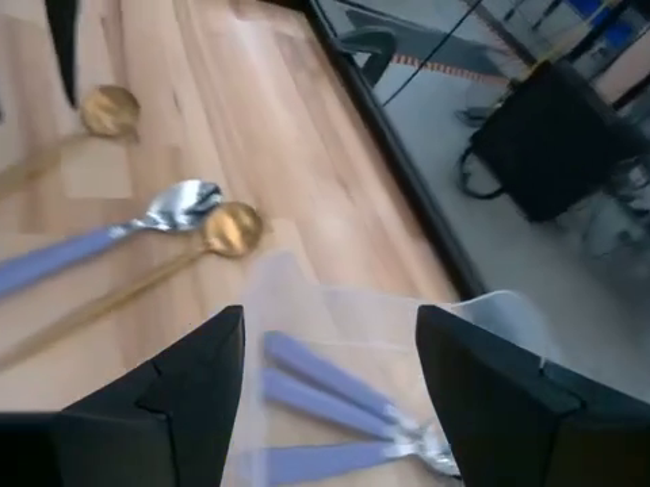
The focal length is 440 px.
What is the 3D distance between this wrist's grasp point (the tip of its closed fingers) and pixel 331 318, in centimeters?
19.9

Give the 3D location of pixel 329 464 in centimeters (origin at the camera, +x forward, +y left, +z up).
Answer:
(23.9, -0.2, -12.1)

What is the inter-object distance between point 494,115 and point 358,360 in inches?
88.71

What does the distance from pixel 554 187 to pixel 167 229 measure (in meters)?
2.197

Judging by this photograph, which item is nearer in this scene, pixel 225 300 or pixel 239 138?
pixel 225 300

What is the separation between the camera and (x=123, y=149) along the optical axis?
301 mm

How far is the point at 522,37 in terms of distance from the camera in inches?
148.51

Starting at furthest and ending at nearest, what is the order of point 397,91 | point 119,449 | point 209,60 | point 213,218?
1. point 397,91
2. point 209,60
3. point 213,218
4. point 119,449

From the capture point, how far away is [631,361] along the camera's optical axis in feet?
6.600

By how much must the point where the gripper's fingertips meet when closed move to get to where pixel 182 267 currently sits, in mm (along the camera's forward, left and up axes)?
(162, 94, 4)

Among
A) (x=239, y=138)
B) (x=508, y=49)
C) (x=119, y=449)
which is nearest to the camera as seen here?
(x=119, y=449)

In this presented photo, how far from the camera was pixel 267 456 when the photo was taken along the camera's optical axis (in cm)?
22.9

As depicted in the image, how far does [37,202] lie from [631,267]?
9.696ft

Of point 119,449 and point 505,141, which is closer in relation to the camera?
point 119,449

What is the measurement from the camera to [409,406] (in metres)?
0.296

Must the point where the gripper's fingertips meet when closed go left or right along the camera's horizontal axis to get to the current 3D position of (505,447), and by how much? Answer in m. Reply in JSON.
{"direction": "right", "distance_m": 0.026}

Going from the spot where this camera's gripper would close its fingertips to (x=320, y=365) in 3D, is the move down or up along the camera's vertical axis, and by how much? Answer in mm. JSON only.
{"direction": "down", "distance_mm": 56}

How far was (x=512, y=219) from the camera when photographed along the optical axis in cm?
219.0

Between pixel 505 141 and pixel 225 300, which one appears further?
pixel 505 141

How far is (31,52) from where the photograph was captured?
311mm

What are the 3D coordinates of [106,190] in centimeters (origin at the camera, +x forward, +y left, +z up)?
(27.6, 14.2, 3.5)

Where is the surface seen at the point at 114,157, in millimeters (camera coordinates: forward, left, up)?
(293, 145, 59)

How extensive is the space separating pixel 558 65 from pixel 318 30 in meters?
1.865

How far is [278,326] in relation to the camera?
0.282 metres

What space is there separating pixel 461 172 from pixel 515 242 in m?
0.425

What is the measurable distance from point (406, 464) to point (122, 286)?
201 millimetres

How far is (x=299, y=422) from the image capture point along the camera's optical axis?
0.821 ft
